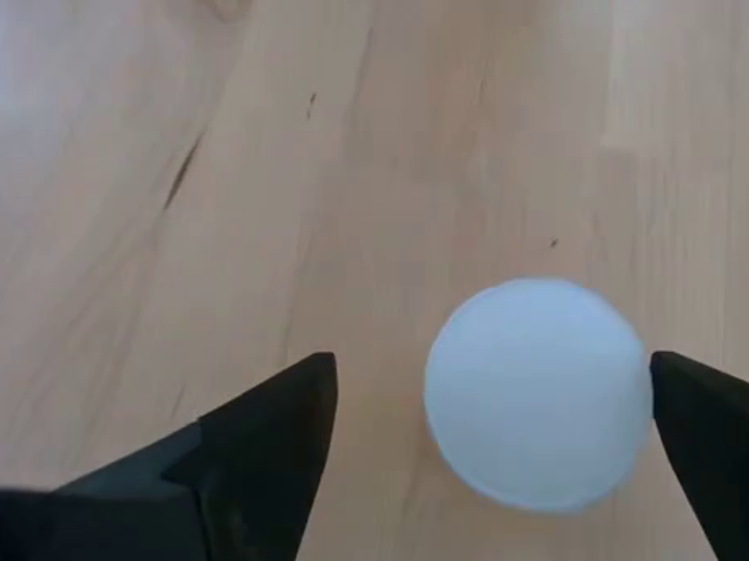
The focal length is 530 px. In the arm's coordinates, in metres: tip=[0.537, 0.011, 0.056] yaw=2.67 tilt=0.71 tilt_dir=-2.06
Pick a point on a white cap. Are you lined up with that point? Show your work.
White cap: pixel (537, 393)
Where the gripper would land, going straight down: (501, 381)
Error right in the picture ≈ 0.005 m
Error up in the picture ≈ -0.004 m
Picture right, in the arm's axes = (cos(yaw), sin(yaw)) = (cos(2.67), sin(2.67)) = (-0.891, 0.454)
Picture up, in the arm's axes = (-sin(yaw), cos(yaw)) = (-0.454, -0.891)
Move = error right × picture right + error up × picture up = 0.005 × (-0.891, 0.454) + (-0.004) × (-0.454, -0.891) = (-0.003, 0.006) m
New position = tip + move = (0.537, 0.011) + (-0.003, 0.006) = (0.534, 0.017) m
Length of the move = √((-0.003)² + 0.006²) = 0.007 m
Lined up (within 0.02 m)? 0.007 < 0.02, so yes
